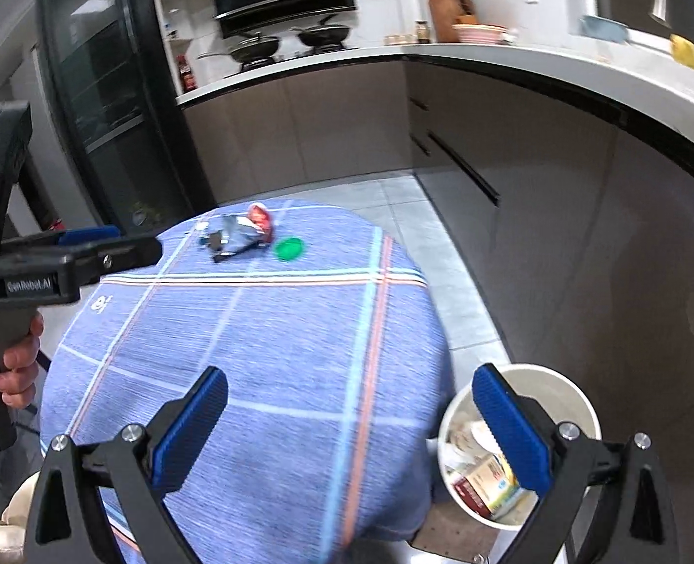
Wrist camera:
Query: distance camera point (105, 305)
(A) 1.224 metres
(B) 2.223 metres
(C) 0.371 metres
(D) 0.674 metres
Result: (C)
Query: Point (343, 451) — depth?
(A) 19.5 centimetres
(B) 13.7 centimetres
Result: (A)
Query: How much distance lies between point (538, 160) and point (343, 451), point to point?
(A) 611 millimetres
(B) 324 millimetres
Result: (A)
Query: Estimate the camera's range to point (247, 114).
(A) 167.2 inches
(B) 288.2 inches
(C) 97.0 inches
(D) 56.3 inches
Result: (D)
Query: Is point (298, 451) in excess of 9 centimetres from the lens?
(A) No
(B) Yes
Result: (B)
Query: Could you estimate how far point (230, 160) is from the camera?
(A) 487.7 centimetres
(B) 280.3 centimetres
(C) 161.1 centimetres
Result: (C)
